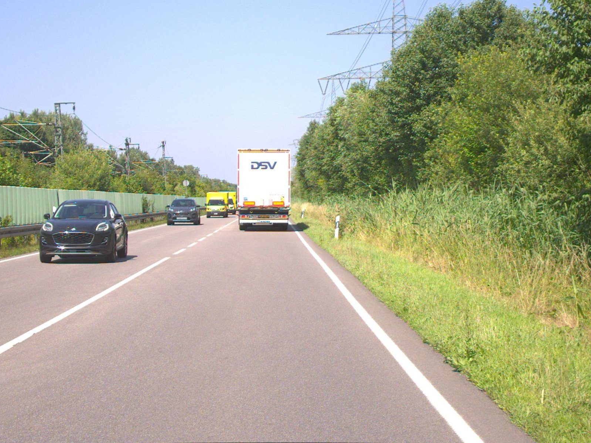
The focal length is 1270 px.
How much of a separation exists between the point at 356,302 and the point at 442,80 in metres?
31.2

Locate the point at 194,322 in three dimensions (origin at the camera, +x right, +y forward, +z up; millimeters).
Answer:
(-1263, 15803, -1257)

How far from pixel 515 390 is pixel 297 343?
3.99 metres

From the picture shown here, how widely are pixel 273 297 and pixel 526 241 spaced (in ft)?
25.8

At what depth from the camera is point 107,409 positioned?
9.25 metres

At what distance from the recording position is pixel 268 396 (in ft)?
32.3

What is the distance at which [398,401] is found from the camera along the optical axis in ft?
31.7

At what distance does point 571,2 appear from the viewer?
22205mm

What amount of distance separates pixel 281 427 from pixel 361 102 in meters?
66.7

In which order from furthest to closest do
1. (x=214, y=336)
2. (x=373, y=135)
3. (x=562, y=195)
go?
(x=373, y=135) > (x=562, y=195) > (x=214, y=336)

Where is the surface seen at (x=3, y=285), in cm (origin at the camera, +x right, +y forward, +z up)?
(-518, 2238, -113)

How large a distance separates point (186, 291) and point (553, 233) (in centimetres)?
917

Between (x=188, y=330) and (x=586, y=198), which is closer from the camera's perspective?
(x=188, y=330)

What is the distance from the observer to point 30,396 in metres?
9.80

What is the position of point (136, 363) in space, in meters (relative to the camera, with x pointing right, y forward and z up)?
(-1.48, 11.76, -1.32)

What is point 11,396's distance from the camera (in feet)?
32.0

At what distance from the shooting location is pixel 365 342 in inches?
541

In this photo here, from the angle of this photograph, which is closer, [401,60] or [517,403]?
[517,403]

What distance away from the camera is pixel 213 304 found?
18537 mm

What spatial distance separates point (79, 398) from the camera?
9.74 meters

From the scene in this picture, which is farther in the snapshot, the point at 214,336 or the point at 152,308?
the point at 152,308

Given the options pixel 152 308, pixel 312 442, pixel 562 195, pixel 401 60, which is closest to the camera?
pixel 312 442

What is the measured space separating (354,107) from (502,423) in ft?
218
